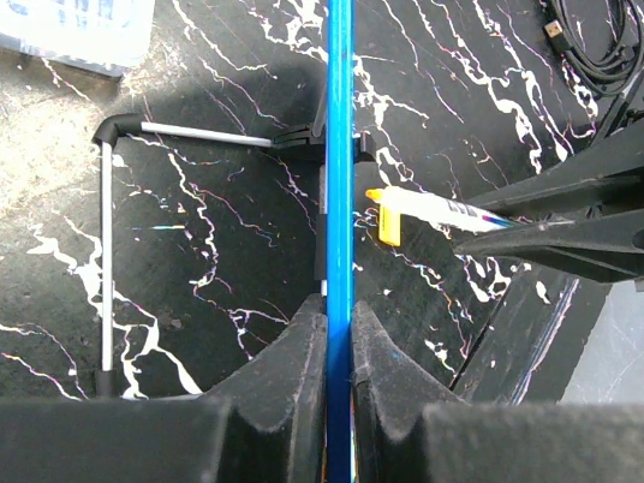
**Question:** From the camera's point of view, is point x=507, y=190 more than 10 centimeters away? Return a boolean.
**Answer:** True

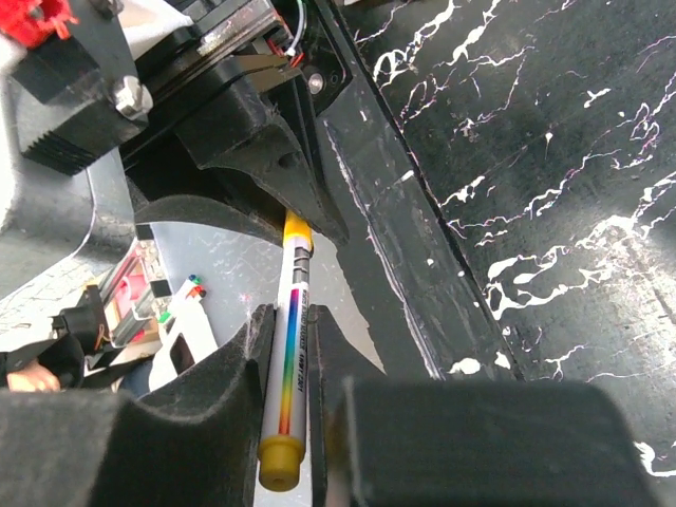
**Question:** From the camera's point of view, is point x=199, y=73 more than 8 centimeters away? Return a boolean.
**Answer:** True

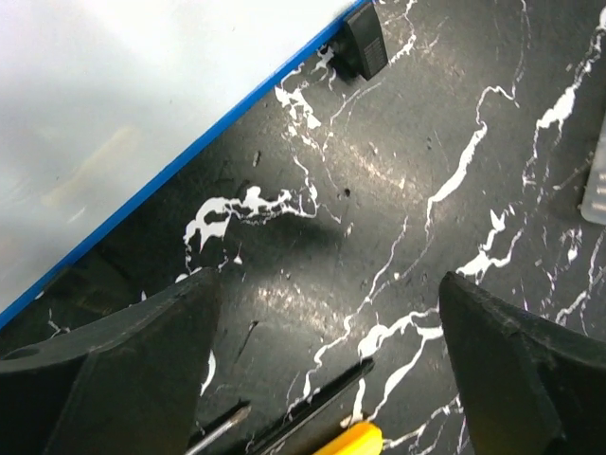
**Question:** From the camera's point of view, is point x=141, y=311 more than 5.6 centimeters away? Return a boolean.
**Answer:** True

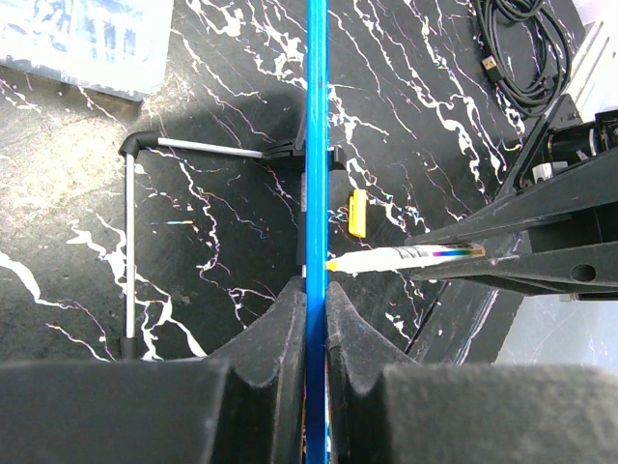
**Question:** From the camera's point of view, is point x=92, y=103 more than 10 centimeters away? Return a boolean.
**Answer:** True

